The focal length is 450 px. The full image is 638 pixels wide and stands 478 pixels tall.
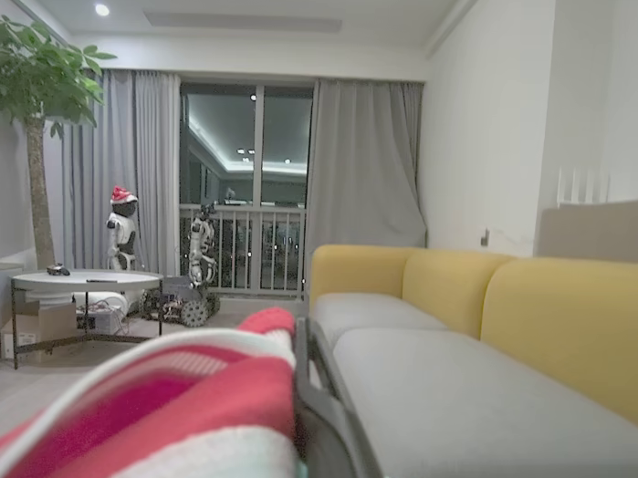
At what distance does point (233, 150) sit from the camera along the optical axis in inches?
170.29

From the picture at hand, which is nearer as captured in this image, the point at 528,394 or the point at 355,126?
the point at 528,394

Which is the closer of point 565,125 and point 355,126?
point 565,125

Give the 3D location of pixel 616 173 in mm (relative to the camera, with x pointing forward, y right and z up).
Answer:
(2069, 1281, 278)

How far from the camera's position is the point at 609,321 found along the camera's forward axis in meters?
1.164

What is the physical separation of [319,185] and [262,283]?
1.038 meters

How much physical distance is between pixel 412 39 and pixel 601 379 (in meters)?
3.450

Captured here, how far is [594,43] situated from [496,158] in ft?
2.230

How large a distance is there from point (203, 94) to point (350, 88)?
4.613 feet

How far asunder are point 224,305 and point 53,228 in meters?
1.501

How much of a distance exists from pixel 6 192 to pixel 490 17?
3211 mm

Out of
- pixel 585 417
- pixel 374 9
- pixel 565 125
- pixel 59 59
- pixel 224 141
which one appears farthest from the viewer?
pixel 224 141

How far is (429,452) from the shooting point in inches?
32.75

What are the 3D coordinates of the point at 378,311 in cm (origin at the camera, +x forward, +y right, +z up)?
(227.3, 29.1, -36.5)

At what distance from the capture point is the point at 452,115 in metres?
3.356

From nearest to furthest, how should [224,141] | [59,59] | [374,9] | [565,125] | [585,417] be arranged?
[585,417]
[565,125]
[59,59]
[374,9]
[224,141]

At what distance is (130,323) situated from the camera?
334.2 cm

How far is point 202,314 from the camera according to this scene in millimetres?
3424

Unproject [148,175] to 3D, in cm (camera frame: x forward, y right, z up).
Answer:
(391.0, -148.7, 54.7)

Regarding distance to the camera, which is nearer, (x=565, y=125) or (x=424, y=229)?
(x=565, y=125)

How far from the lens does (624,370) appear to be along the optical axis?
1.082 m

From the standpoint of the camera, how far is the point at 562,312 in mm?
1356

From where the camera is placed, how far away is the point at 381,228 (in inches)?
150.85
